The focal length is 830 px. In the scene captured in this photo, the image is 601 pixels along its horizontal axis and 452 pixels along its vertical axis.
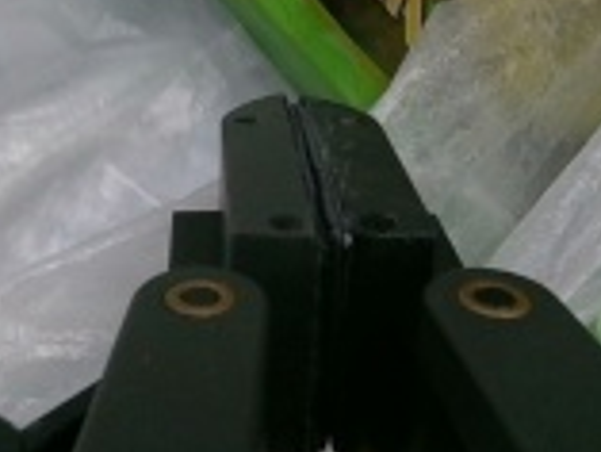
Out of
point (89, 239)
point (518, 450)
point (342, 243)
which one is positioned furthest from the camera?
point (89, 239)

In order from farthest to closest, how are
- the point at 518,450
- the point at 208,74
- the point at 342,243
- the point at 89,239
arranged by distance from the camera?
the point at 208,74 > the point at 89,239 > the point at 342,243 > the point at 518,450

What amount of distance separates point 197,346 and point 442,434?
2.5cm

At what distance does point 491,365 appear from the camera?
0.222 feet

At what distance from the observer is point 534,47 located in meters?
0.129

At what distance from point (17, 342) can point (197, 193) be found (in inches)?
1.39

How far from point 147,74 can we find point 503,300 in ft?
0.248

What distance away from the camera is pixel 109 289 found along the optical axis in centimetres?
11.7

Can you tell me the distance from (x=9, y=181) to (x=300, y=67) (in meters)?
0.047

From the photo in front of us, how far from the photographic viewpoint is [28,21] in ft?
0.435

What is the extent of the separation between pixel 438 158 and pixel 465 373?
5.7cm

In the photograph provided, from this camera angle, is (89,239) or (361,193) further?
(89,239)

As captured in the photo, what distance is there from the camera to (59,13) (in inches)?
5.20

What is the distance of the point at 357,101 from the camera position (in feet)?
0.412

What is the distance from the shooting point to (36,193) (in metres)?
0.117

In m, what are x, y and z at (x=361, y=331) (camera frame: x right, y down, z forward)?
(0.006, 0.010, 0.083)

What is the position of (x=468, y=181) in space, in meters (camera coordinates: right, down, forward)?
(0.023, -0.006, 0.121)

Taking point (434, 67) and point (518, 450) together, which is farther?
point (434, 67)

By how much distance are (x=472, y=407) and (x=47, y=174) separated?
7.5 centimetres

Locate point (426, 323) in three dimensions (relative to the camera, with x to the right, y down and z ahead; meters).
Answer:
(0.011, 0.008, 0.075)

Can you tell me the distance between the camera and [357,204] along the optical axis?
8.5 centimetres

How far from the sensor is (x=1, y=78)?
0.417 feet

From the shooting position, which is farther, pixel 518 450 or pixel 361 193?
pixel 361 193
